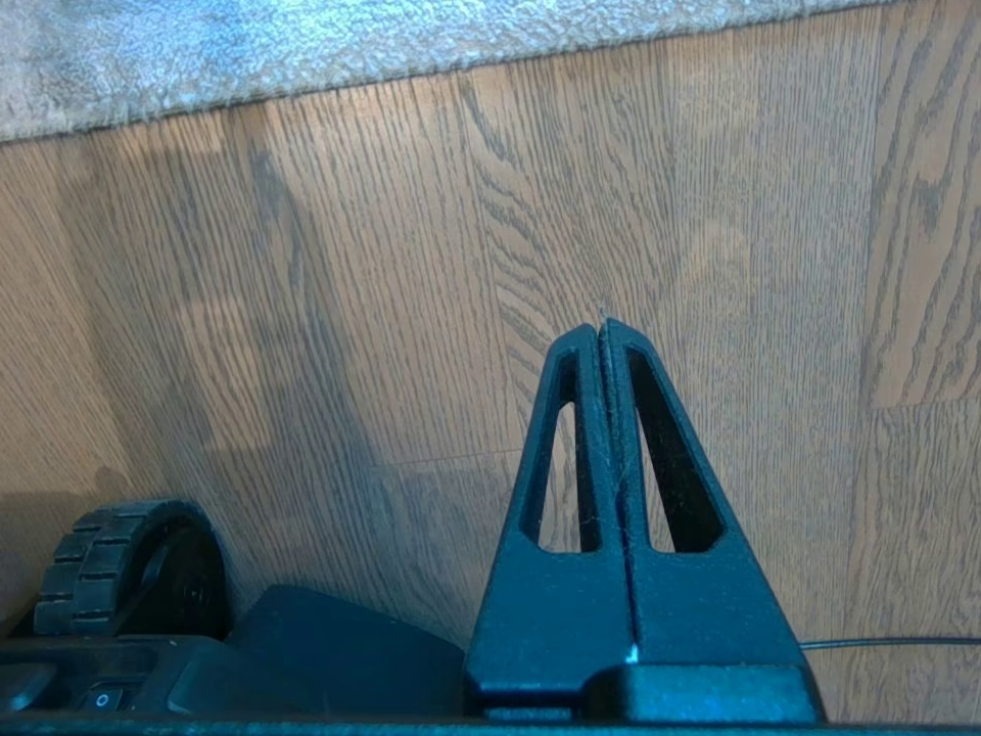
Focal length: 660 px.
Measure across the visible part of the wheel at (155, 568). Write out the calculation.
Real size ≈ 12.9 cm
Endpoints: (48, 567), (222, 569)
Size in pixels = √((222 - 48)² + (569 - 567)²) = 174 px
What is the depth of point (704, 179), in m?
0.418
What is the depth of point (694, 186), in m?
0.420
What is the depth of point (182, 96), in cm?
39.8
